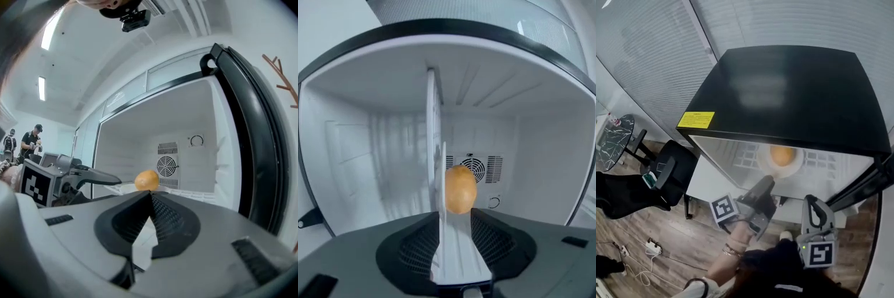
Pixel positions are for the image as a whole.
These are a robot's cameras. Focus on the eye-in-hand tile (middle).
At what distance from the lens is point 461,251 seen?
0.655ft

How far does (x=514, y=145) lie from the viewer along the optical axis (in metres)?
0.277

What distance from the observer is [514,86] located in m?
0.113

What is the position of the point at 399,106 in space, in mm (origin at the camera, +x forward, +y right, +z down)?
(217, -103, -92)

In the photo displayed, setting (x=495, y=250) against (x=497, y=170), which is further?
(x=497, y=170)

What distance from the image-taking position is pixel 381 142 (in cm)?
25.8

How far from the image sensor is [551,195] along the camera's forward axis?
0.470 ft

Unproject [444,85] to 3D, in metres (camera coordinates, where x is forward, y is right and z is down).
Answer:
(0.137, -0.005, -0.087)

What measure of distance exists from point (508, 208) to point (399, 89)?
0.414 m

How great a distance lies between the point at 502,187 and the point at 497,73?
0.315m

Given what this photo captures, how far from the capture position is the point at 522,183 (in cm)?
24.3

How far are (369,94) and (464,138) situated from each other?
0.225 m

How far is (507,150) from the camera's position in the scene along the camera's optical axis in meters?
0.282

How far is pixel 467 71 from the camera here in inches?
3.90

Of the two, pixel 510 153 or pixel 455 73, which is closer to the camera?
pixel 455 73

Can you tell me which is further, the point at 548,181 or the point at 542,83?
the point at 548,181

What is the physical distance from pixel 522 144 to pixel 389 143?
35.3 centimetres

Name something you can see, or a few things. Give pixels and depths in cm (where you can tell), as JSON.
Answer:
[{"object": "orange", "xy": [459, 188], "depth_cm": 14.6}, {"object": "plate", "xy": [442, 196]}]
